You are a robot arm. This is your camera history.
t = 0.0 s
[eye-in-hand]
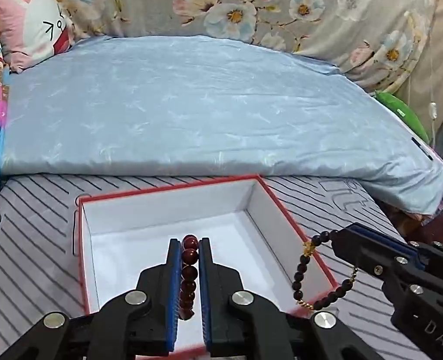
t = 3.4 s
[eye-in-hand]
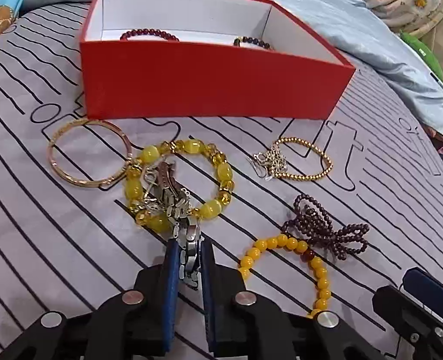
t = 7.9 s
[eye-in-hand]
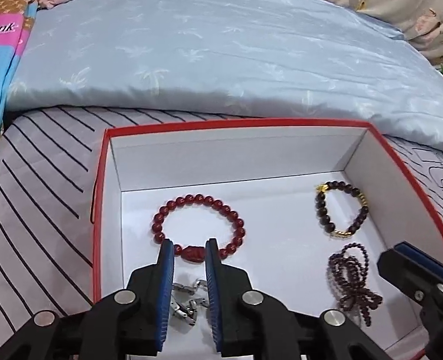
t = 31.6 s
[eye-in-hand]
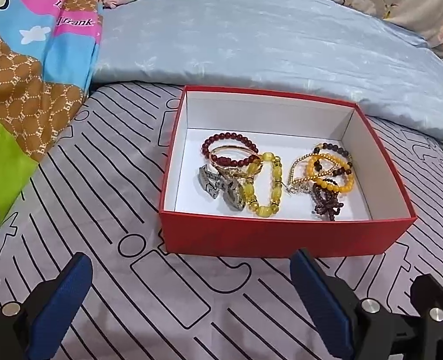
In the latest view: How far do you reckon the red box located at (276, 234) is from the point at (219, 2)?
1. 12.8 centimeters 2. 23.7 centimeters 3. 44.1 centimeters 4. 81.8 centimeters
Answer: 4. 81.8 centimeters
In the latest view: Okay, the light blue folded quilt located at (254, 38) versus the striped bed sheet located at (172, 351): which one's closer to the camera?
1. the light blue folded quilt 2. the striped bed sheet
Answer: 2. the striped bed sheet
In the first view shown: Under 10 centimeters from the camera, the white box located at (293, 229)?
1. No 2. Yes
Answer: 1. No
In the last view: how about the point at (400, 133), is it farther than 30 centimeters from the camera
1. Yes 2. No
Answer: 1. Yes
